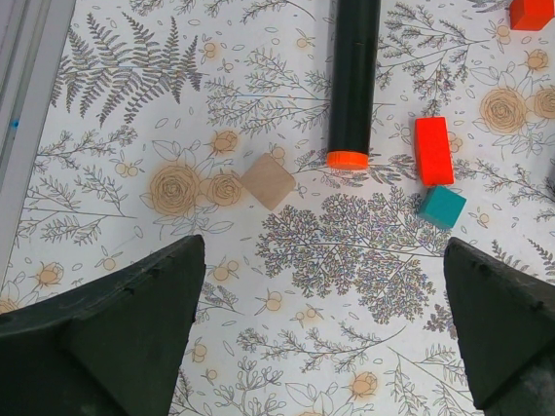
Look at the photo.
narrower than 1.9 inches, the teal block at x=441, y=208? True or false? True
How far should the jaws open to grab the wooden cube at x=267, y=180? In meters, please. Approximately 0.037 meters
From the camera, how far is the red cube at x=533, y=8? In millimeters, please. Approximately 338 millimeters
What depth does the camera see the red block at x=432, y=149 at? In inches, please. Approximately 13.0 inches
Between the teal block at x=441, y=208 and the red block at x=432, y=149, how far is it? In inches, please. Approximately 1.9 inches
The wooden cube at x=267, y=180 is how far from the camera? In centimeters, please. Approximately 33.5 centimeters
